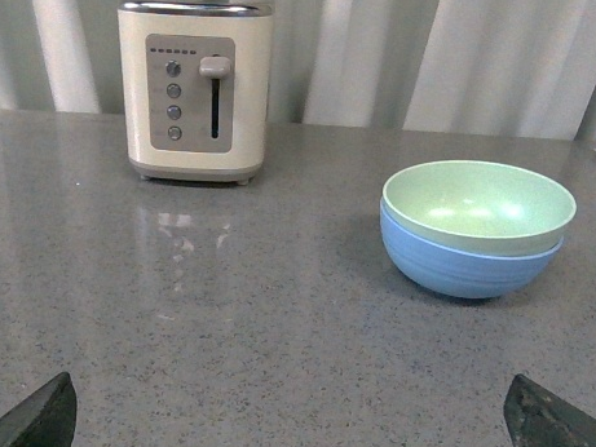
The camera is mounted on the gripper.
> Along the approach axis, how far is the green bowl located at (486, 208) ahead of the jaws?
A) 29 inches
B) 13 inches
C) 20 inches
B
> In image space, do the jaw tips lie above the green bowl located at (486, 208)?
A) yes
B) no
B
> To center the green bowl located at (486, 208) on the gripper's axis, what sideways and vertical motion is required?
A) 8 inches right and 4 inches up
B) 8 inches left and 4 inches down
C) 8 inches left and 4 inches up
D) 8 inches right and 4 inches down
D
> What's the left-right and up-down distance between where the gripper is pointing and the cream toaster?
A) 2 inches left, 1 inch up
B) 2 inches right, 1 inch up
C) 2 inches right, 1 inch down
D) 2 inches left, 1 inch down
A
